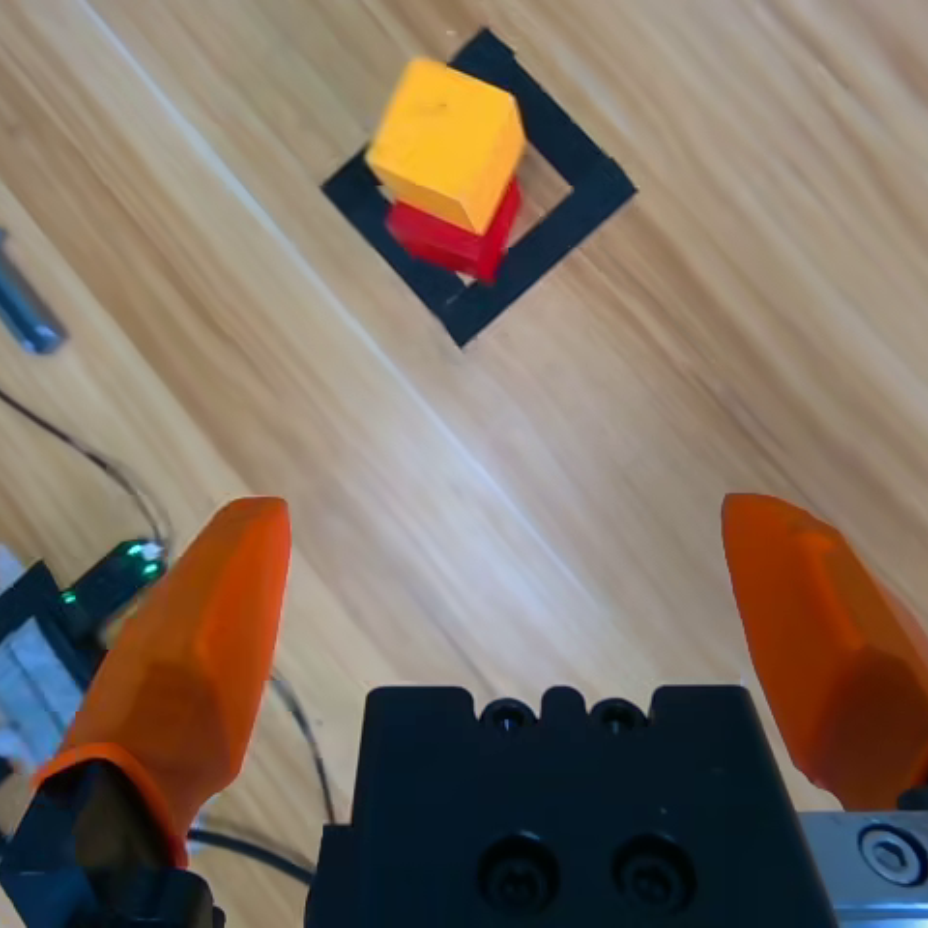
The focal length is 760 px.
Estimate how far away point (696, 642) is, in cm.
32.6
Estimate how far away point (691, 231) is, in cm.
32.2
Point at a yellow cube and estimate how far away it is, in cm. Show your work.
Pixel: (445, 149)
Edges: (384, 116), (514, 173)
Size in the image = sqrt((514 - 384)**2 + (173 - 116)**2) = 142 px
Physical size ~ 5.2 cm
Distance = focal length * physical size / size in the image = 760 * 5.2 / 142 = 27.8 cm
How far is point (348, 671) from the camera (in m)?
0.35
